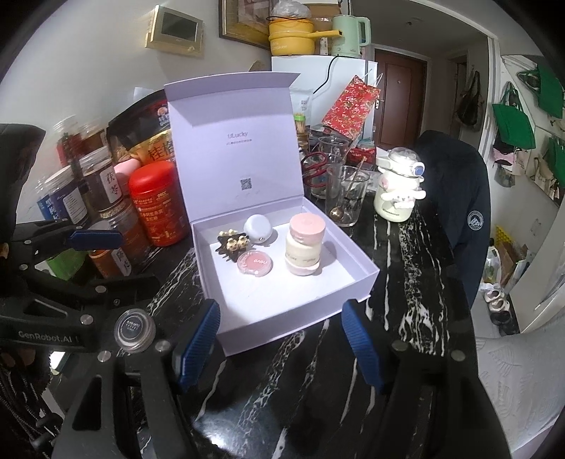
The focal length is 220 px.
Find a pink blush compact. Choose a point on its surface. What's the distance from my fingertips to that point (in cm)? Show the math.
Where the fingertips would meet: pixel (281, 303), depth ≈ 12.9 cm
Pink blush compact: pixel (254, 262), depth ≈ 35.1 cm
Forward = object depth - fingertip depth = 35.1 - 12.9 = 22.2 cm
Right of the fingertips ≈ -4.3 cm
Down from the fingertips ≈ -0.7 cm
Distance = sqrt(forward^2 + right^2 + down^2) = sqrt(22.2^2 + (-4.3)^2 + (-0.7)^2) = 22.6 cm
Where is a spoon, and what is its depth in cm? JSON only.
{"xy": [336, 214], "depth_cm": 43.0}
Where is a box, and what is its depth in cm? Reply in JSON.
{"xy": [232, 123], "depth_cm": 32.7}
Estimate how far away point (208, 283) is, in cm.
32.9
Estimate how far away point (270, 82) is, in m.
0.307
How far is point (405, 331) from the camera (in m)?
0.256
